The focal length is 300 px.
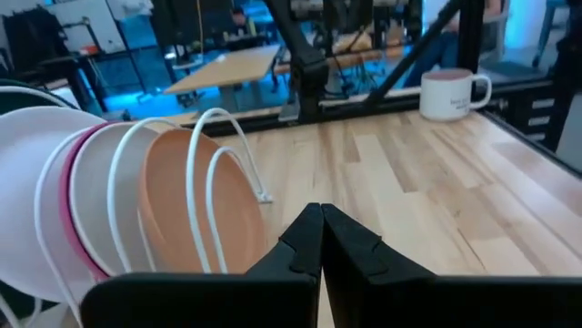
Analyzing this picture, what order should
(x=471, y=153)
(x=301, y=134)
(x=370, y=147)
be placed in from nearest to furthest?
(x=471, y=153) < (x=370, y=147) < (x=301, y=134)

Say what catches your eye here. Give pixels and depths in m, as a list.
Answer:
- mug (451, 92): 0.694 m

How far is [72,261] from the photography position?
29.6 centimetres

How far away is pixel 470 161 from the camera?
551mm

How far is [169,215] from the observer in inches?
11.88

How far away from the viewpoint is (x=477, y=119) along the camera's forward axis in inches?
27.29

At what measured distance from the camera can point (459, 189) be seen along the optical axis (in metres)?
0.490

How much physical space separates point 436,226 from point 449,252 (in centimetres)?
5.5

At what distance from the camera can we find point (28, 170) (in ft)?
0.993

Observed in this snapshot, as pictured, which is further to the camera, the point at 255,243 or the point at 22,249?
the point at 255,243

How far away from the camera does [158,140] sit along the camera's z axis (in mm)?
302

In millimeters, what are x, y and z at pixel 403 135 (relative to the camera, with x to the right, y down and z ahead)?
(259, -75, 696)

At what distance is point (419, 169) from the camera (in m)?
0.567

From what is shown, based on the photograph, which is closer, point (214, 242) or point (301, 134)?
point (214, 242)

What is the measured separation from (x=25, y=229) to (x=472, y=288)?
38.0 cm

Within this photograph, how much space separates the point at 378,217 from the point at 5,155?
0.469 m

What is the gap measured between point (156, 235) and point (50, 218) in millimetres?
112

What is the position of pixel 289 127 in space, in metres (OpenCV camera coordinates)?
(-0.012, -0.115, 0.856)
